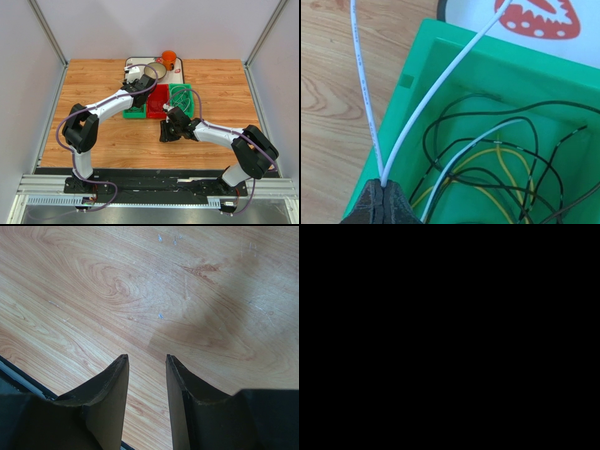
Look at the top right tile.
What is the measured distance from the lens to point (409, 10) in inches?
11.77

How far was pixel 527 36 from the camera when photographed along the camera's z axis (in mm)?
285

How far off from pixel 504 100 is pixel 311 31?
6.11 inches

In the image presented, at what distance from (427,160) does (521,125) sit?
2.58 inches

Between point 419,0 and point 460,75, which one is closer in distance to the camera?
point 460,75

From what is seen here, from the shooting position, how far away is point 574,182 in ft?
0.832

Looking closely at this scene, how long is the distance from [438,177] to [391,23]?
0.119 meters

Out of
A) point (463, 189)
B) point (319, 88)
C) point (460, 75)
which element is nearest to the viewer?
point (460, 75)

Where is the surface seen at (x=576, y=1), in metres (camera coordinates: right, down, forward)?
(0.082, -0.073, 0.289)

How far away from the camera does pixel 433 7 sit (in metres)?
0.298

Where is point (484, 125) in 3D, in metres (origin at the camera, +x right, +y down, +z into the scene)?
(0.022, 0.009, 0.272)

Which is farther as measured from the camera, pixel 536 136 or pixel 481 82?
pixel 536 136

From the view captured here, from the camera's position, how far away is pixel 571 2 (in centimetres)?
28.9

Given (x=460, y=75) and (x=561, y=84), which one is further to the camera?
(x=460, y=75)

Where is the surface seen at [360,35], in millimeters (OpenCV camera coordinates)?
(-68, -57, 297)

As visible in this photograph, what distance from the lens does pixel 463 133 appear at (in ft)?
0.889

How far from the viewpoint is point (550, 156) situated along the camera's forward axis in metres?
0.264

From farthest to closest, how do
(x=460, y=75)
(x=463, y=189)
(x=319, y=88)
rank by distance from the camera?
(x=319, y=88)
(x=463, y=189)
(x=460, y=75)

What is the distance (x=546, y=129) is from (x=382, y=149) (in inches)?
4.76

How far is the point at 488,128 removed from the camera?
27.2 cm

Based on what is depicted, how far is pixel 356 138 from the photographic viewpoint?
279 millimetres

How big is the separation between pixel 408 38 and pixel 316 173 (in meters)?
0.119
